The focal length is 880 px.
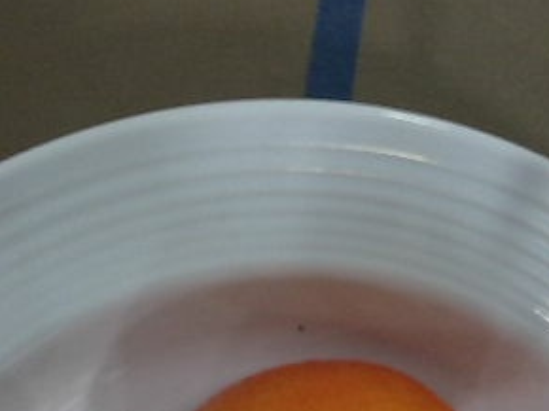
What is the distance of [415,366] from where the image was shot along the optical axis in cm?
17.6

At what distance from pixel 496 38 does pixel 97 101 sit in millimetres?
83

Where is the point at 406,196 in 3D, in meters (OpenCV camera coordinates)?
(0.024, -0.002, 0.157)

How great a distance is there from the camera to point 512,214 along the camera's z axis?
0.16 m

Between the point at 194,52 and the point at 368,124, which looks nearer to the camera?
the point at 368,124

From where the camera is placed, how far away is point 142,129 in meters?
0.15

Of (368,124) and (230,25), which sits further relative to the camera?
(230,25)

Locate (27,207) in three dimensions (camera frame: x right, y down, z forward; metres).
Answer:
(-0.042, 0.000, 0.148)

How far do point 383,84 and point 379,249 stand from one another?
38mm

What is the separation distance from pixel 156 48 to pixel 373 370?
0.247 feet

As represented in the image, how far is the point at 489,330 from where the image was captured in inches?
6.51

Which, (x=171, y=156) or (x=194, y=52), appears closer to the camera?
(x=171, y=156)

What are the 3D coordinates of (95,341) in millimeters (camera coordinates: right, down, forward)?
(-33, 25, 163)

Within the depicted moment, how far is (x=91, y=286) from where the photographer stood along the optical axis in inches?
6.11

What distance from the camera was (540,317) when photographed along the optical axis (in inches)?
6.41

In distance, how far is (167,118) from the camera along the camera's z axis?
14.8cm

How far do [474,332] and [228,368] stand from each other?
0.157 feet

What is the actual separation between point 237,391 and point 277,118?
0.05m

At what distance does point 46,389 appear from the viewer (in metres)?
0.17

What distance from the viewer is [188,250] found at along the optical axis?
0.16 m

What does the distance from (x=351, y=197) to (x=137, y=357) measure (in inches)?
2.03
